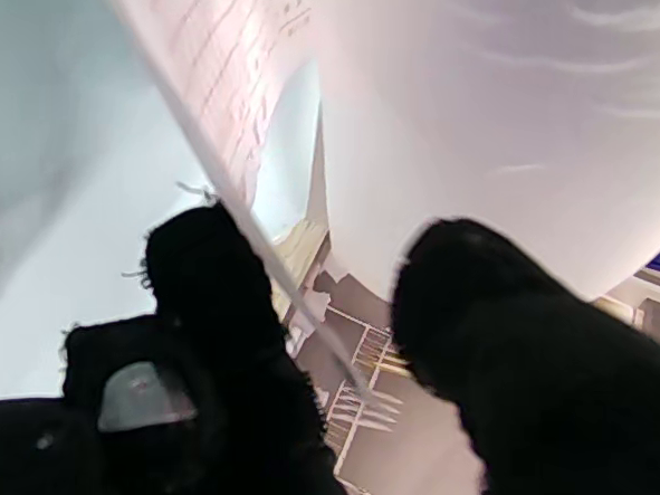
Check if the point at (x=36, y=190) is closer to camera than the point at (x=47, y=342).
yes

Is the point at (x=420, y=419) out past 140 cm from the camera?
no

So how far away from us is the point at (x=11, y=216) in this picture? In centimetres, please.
12

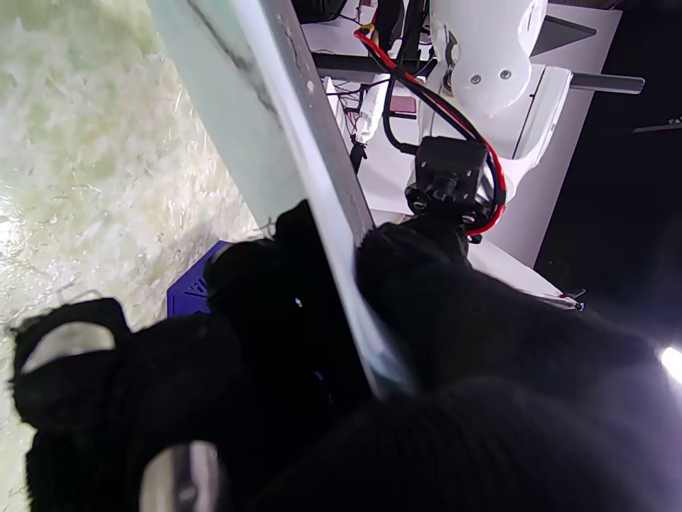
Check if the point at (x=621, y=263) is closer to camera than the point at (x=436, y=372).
no

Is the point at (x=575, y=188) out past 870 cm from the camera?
no

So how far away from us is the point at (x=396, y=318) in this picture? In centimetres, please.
9

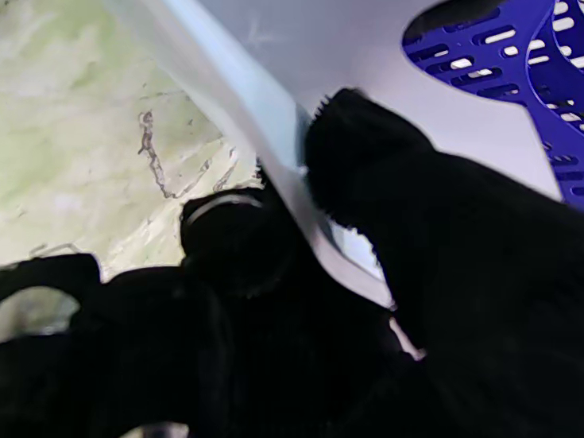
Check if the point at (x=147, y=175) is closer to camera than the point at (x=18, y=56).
no

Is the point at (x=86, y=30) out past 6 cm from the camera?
yes

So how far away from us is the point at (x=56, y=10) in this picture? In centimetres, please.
13

